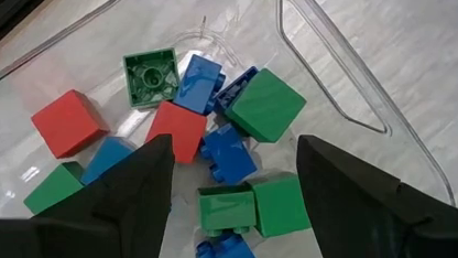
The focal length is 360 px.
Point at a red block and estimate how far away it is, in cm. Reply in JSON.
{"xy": [71, 126], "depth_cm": 20.9}
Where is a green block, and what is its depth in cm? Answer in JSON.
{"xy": [263, 110], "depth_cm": 18.8}
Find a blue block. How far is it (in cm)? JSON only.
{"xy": [203, 81], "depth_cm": 21.0}
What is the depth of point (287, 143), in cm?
24.6
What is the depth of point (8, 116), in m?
0.244
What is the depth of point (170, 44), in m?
0.253
